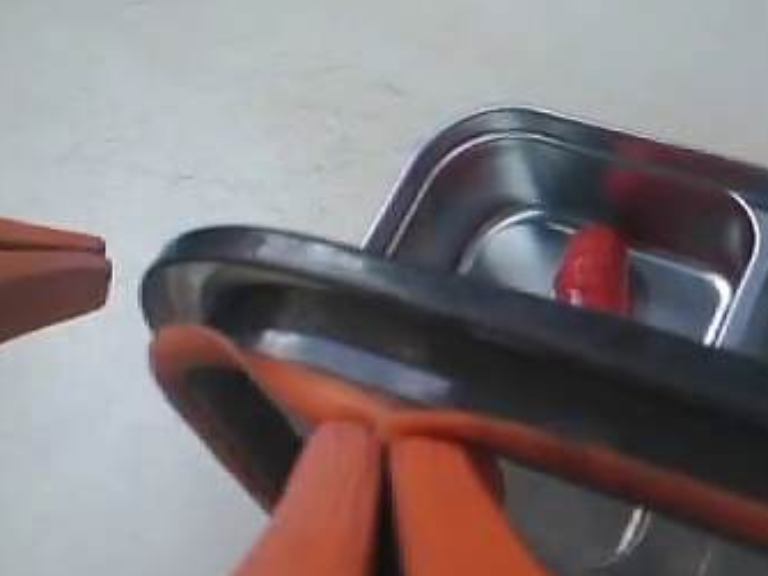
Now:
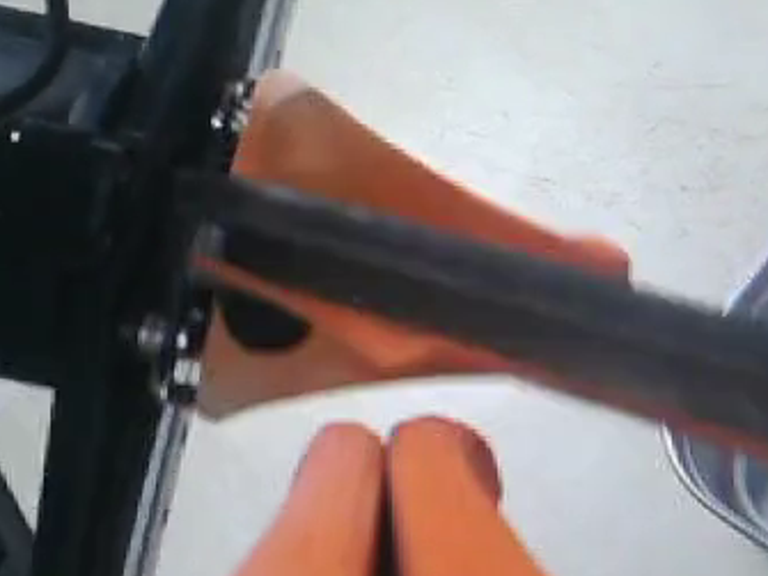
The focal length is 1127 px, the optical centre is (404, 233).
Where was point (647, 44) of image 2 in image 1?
[272, 36]
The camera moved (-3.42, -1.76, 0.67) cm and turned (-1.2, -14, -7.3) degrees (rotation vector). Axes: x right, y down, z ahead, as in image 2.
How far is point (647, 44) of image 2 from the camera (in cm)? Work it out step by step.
In image 1: (272, 36)
Lens distortion: small
Corrected for the turn = (272, 36) rotated by (1.2, 14, 7.3) degrees = (576, 13)
Parallax in x = 576 - 647 = -71 px
Pixels from centre = 576 - 404 = 172 px
Depth = (focal length * move right - pixels from centre * move ahead) / parallax = (1127 * (-3.42) - 172 * 0.67) / (-71) = (-3854.34 - 115.24) / (-71) = -3969.58 / (-71) = 55.9 cm
